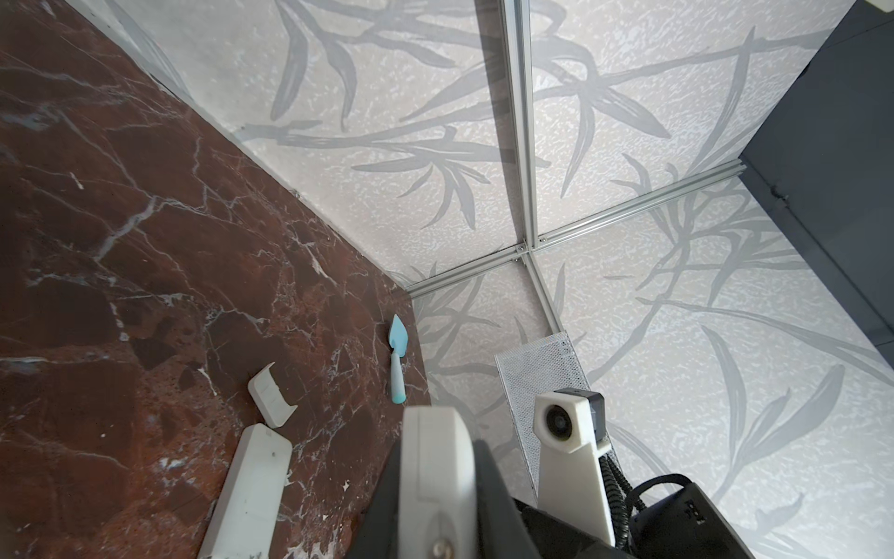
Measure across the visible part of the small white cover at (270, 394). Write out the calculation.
True span ≈ 5.8 cm
Edge pixels: (258, 372), (285, 422)
Apparent span = sqrt((285 - 258)^2 + (422 - 372)^2) = 57 px
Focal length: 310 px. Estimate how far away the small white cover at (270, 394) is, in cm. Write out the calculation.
Depth = focal length * true span / apparent span = 310 * 5.8 / 57 = 31.5 cm
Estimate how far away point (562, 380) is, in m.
0.686
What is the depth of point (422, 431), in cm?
7.3
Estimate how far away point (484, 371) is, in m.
0.855
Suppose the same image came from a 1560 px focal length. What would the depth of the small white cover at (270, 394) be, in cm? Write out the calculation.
Depth = focal length * true span / apparent span = 1560 * 5.8 / 57 = 158.7 cm
